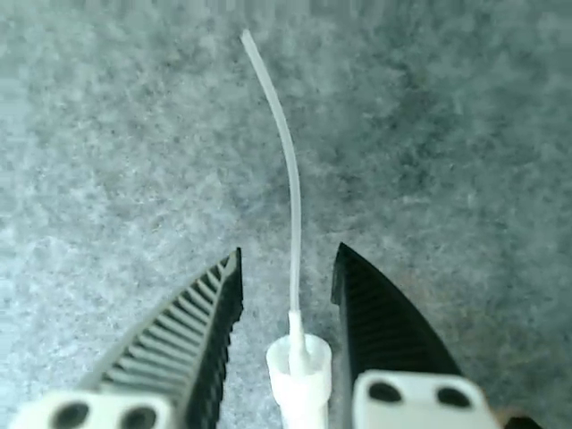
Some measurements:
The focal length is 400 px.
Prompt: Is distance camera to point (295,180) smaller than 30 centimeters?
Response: Yes.

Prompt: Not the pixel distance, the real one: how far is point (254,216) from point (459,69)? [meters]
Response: Approximately 0.077 meters.

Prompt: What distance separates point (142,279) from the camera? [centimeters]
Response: Approximately 14.8 centimeters.

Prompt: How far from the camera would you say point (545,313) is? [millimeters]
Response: Approximately 144 millimeters.

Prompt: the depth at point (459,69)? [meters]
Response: Approximately 0.117 meters.

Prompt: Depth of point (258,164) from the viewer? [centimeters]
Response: Approximately 13.1 centimeters.

